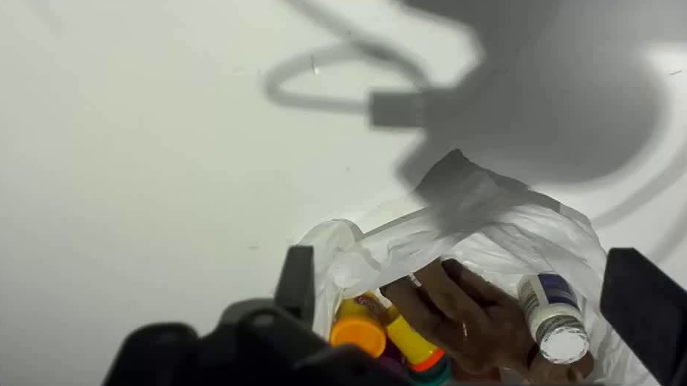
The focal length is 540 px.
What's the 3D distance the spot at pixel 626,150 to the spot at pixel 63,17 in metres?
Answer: 0.471
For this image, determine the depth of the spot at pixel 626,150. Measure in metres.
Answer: 0.444
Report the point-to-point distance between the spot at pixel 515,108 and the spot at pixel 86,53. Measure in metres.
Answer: 0.356
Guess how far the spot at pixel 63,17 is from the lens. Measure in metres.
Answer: 0.441
